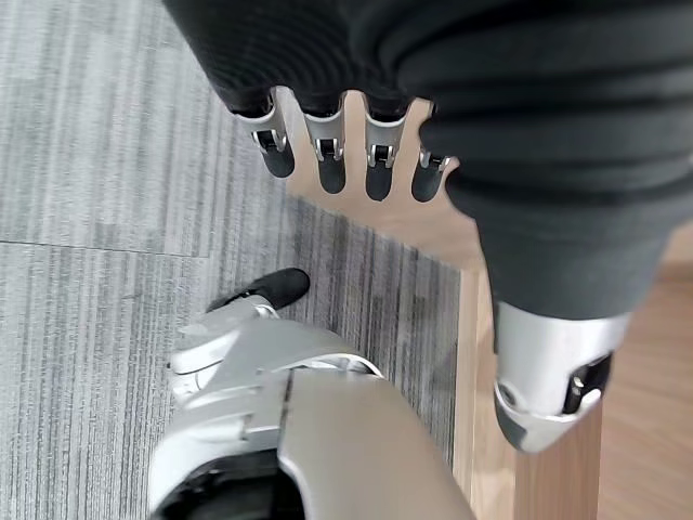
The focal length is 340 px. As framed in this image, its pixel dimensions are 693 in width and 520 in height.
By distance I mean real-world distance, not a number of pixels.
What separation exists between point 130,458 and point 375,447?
633 millimetres

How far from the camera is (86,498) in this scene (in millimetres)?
537

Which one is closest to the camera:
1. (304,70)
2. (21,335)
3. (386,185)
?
(304,70)

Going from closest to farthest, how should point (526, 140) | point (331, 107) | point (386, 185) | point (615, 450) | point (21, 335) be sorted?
point (526, 140) < point (331, 107) < point (386, 185) < point (21, 335) < point (615, 450)

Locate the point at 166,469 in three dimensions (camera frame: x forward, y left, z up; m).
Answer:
(0.116, 0.064, -0.065)

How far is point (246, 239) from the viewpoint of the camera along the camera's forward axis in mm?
614

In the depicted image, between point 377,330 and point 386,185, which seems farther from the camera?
point 377,330

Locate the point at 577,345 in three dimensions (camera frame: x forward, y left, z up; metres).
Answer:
(0.069, -0.046, -0.013)

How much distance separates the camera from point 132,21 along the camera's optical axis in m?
0.570

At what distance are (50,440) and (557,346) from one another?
2.388 feet

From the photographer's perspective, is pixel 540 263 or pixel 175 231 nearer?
pixel 540 263

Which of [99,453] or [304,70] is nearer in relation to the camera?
[304,70]

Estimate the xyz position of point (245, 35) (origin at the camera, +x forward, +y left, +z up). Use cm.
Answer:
(6.9, 2.2, 4.9)

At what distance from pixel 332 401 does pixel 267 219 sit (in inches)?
21.37

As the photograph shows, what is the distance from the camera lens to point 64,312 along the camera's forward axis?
21.06 inches

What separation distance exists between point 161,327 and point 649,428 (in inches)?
36.86

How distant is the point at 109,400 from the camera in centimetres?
54.9

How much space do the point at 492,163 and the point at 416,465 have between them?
89 millimetres

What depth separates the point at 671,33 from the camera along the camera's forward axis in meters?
0.039

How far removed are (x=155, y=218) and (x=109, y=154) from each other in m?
0.122

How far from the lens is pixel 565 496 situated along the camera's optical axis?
732 millimetres

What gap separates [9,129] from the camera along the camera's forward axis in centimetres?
51.9

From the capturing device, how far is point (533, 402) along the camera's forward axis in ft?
0.288
